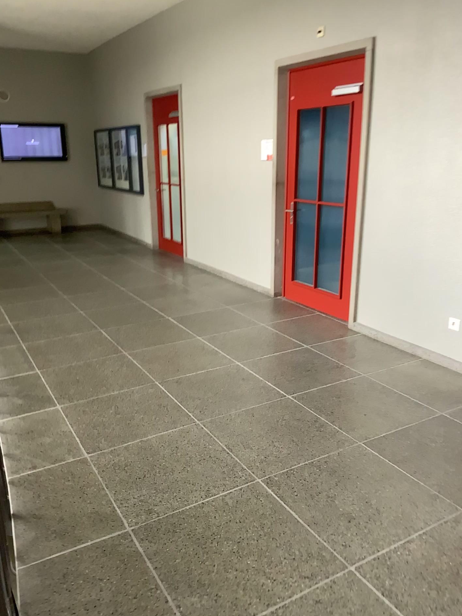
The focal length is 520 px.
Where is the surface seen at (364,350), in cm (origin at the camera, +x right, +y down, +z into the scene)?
(111, 35, 435)

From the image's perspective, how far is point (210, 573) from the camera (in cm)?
209

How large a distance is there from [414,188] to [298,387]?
1.79 metres

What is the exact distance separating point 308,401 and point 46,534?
1.82m

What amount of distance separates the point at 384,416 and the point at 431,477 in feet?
2.13

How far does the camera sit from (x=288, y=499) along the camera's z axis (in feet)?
8.24

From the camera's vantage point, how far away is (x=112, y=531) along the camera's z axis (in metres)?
2.31

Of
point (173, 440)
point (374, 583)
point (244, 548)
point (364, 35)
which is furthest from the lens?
point (364, 35)

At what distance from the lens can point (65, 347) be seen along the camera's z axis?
4.43 metres

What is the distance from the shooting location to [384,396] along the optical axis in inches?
139

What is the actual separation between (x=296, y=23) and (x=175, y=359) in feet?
10.6

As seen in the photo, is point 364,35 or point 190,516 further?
point 364,35

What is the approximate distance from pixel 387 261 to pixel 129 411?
246 centimetres

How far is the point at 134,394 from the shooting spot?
3602 millimetres

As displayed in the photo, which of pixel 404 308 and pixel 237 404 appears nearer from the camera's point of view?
pixel 237 404

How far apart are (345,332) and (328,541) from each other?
8.77ft

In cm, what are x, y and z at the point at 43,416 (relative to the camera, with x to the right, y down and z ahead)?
(-119, 68, 331)

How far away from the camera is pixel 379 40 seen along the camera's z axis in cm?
411

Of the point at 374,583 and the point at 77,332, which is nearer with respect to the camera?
the point at 374,583

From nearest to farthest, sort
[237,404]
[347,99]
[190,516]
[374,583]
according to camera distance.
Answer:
[374,583], [190,516], [237,404], [347,99]

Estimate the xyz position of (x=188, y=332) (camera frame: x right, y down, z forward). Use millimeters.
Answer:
(-387, 225, 4733)

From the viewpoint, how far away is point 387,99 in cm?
413

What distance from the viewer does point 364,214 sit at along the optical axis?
14.9 ft
